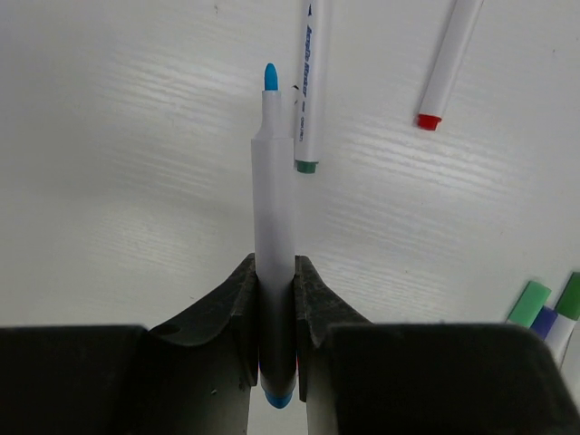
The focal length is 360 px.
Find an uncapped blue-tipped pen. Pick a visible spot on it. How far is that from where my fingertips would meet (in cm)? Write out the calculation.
Where the fingertips would meet: at (278, 261), depth: about 14.9 cm
Uncapped blue-tipped pen: at (273, 181), depth: about 10.4 cm
Forward = object depth - fingertip depth = 10.4 - 14.9 = -4.5 cm
Right of the fingertips: about 0.0 cm
Down from the fingertips: about -2.8 cm
Distance = sqrt(forward^2 + right^2 + down^2) = sqrt((-4.5)^2 + 0.0^2 + (-2.8)^2) = 5.3 cm
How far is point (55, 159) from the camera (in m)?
0.184
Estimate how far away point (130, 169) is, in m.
0.189
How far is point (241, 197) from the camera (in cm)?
19.8
